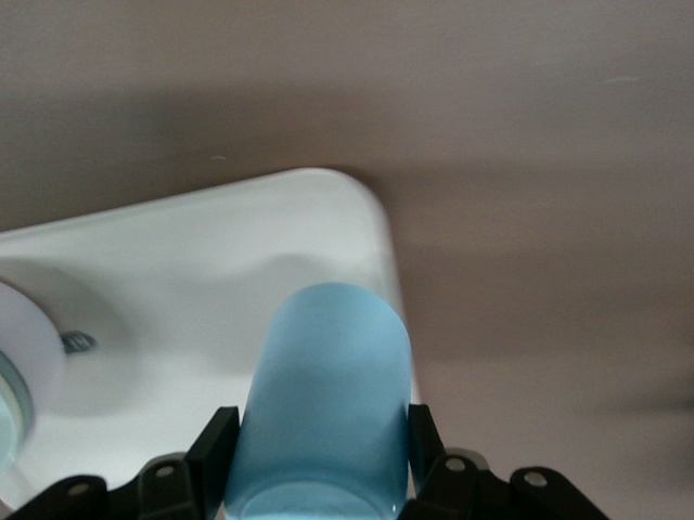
How far from the camera would you say point (208, 168) is? Answer in a sentence.
By my estimate, point (208, 168) is 21.8 cm from the camera.
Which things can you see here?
a blue cup, a white tray, a pale round object, black gripper fingers
Which of these is closer to the viewer: the point at (323, 395) or point (47, 112)? Answer in a sentence.
Comparing the point at (323, 395) with point (47, 112), the nearer to the camera is the point at (323, 395).
Tell me the distance between the camera and point (17, 372). Answer in a sentence.
Point (17, 372) appears at a camera distance of 20.8 cm.
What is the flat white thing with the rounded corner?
It looks like a white tray or plate.
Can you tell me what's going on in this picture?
A black gripper is around a light blue cup above a white tray on a brownish surface, with a pale round object partly in view at the left.
